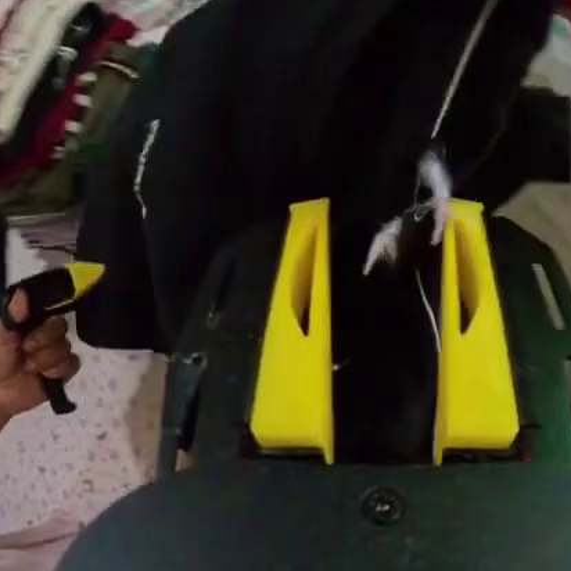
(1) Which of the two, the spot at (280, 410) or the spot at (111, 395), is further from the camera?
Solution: spot at (111, 395)
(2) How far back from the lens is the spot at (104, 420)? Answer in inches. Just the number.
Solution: 25.1
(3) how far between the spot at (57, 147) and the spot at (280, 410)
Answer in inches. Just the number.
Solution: 24.5
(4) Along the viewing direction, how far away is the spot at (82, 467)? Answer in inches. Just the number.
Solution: 25.3
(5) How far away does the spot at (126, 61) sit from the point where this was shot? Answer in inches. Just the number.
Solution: 23.1
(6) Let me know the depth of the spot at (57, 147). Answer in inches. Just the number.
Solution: 20.9
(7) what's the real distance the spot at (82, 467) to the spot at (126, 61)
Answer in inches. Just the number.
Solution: 28.0
